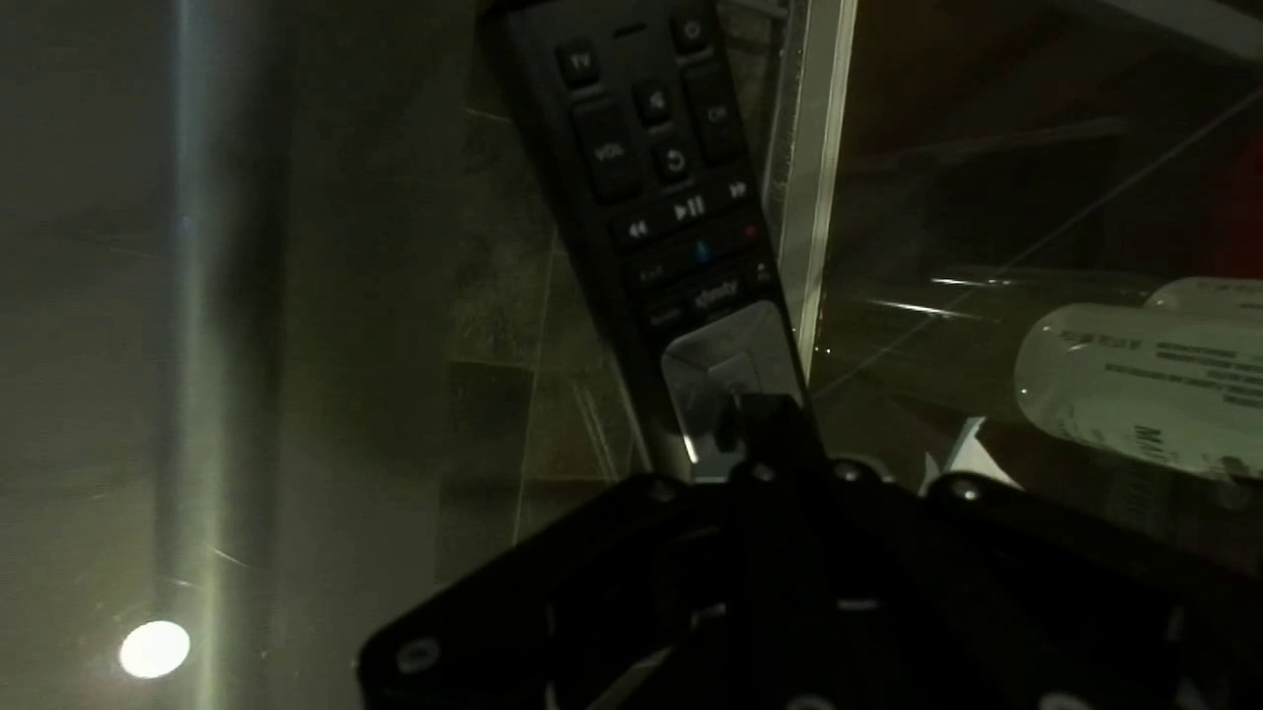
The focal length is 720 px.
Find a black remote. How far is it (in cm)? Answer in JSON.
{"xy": [607, 65], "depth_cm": 14.7}
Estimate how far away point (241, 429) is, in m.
0.161
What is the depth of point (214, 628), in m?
0.166
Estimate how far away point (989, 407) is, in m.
0.270
